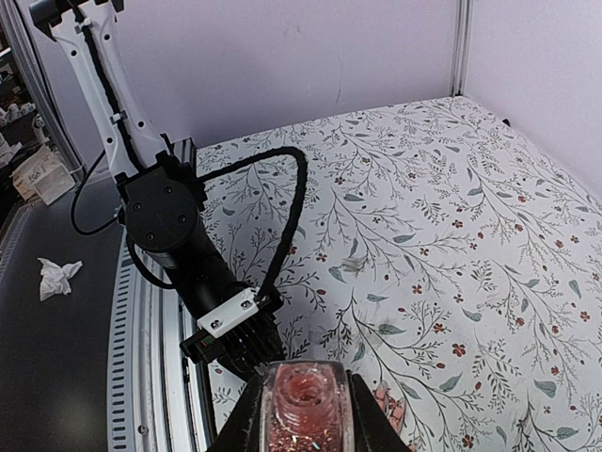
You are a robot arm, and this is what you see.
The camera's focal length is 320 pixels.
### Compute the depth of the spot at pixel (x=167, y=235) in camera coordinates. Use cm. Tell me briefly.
Its depth is about 21.5 cm.

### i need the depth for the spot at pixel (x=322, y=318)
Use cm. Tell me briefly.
It's roughly 36.4 cm from the lens.

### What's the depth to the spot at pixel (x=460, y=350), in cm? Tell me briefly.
That's 30.9 cm.

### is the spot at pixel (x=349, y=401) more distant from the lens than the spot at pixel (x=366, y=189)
No

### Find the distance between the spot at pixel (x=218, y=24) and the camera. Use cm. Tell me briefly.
About 56.1 cm from the camera.

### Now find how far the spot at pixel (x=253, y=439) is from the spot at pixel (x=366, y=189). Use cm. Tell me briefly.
Close to 47.9 cm.

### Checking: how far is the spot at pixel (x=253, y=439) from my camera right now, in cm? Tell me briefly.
I'd say 6.1 cm.

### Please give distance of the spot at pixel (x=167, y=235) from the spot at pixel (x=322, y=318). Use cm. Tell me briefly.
Looks like 21.6 cm.

